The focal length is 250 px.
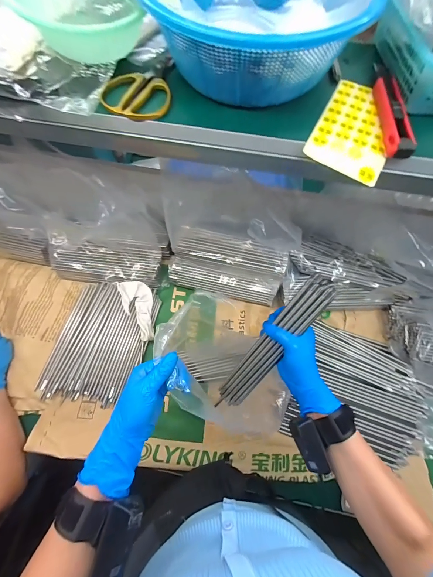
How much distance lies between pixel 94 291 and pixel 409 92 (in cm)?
73.6

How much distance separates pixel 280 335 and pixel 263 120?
306 mm

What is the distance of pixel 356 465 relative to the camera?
1.078 ft

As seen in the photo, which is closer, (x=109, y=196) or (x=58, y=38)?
(x=58, y=38)

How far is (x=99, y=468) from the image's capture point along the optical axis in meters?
0.277

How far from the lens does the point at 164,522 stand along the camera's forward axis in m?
0.437

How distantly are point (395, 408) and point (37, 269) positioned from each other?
3.234 ft

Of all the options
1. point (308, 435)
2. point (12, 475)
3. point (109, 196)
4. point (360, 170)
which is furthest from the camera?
point (12, 475)

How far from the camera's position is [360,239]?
0.551m

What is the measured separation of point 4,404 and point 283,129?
2.544 ft

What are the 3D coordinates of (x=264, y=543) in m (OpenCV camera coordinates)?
(0.060, 0.318, 0.311)

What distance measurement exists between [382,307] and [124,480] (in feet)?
2.241

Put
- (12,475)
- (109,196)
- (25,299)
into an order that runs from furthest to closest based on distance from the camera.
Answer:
(25,299), (12,475), (109,196)

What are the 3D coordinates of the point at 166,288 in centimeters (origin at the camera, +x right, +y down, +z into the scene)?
(-14.2, 0.1, 71.3)

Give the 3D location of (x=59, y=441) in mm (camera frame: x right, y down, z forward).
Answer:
(-351, 343, 558)

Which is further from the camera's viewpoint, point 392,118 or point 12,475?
point 12,475

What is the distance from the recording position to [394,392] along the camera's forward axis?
0.561 metres

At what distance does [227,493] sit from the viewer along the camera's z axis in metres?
0.456

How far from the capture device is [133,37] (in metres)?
0.335

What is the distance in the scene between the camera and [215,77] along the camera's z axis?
11.51 inches

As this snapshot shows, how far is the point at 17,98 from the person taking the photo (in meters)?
0.299

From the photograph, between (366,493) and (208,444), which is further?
(208,444)

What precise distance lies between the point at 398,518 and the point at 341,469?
6.9 cm
